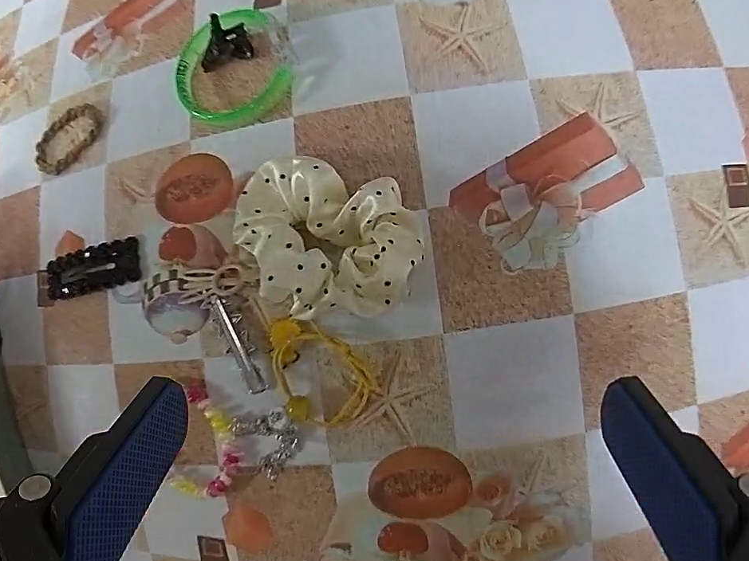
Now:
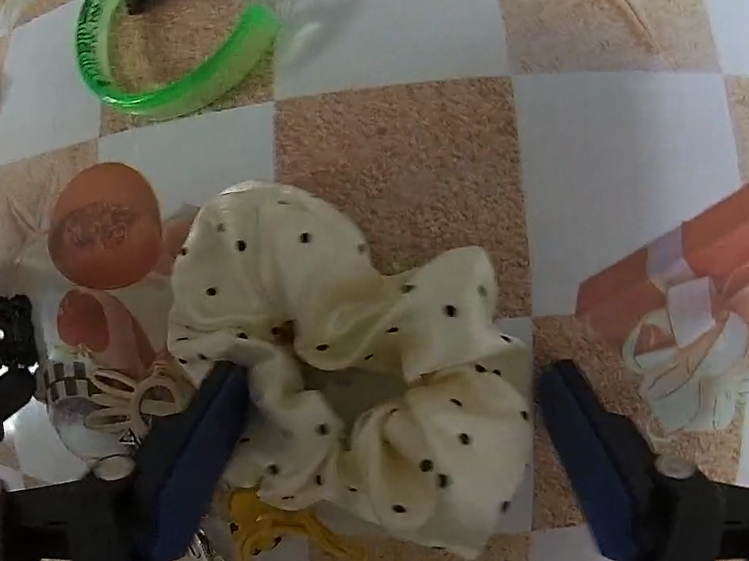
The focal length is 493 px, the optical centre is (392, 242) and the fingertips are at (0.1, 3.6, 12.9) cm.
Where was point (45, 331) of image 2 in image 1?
[148, 256]
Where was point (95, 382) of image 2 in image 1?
[185, 277]
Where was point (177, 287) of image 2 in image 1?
[239, 210]
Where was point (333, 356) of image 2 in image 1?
[325, 230]
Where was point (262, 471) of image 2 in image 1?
[291, 292]
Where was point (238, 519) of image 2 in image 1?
[275, 340]
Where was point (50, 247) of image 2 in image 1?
[156, 204]
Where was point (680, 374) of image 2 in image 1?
[516, 235]
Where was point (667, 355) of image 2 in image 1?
[505, 225]
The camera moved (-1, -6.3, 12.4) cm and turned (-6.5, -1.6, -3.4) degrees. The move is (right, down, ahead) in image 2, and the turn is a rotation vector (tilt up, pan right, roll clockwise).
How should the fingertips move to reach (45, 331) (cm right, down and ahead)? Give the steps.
Match in image 1: (148, 256)
Lens distortion: too large to triangulate
Depth ≈ 14.4 cm
Right of the camera ≈ -12.6 cm
Down from the camera ≈ 3.3 cm
Offset = (right, down, depth) - fingertips = (-12.6, 3.3, 14.4) - (0.1, 3.6, 12.9) = (-12.7, -0.3, 1.5) cm
Would the fingertips close on that exact spot? no
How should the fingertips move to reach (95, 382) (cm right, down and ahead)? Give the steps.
Match in image 1: (185, 277)
Lens distortion: too large to triangulate
Depth ≈ 13.8 cm
Right of the camera ≈ -9.9 cm
Down from the camera ≈ 4.7 cm
Offset = (right, down, depth) - fingertips = (-9.9, 4.7, 13.8) - (0.1, 3.6, 12.9) = (-10.0, 1.1, 0.9) cm
Would the fingertips close on that exact spot? no
